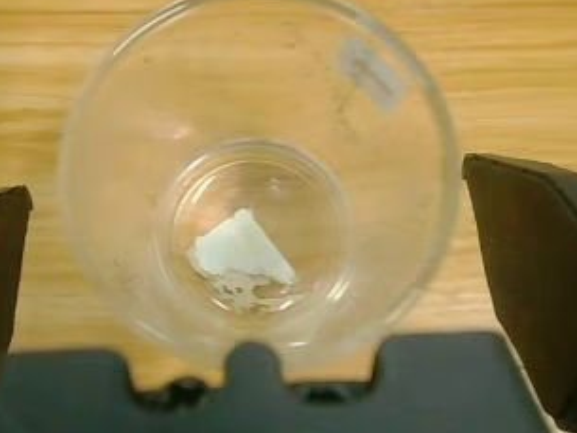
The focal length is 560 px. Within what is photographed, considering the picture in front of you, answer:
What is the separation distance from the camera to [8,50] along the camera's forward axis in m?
0.189

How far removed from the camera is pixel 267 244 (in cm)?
17.8

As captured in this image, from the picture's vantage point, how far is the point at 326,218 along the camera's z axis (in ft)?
0.598

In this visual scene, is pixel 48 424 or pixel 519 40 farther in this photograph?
pixel 519 40

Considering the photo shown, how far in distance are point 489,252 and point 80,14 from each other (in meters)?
0.158

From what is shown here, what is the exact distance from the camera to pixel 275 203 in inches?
7.16

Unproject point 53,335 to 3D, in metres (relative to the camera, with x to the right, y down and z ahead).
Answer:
(-0.074, 0.037, 0.171)

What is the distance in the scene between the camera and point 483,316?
0.182m

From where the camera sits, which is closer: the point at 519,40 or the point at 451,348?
the point at 451,348

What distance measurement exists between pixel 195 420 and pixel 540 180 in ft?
0.242

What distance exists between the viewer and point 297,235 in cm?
18.1

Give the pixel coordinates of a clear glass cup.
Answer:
(254,173)

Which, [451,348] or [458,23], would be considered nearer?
[451,348]

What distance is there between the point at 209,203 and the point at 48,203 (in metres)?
0.053

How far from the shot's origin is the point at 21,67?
0.617 feet

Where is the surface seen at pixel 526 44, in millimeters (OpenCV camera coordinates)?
(82, -60, 203)

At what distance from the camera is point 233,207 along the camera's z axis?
0.590 feet
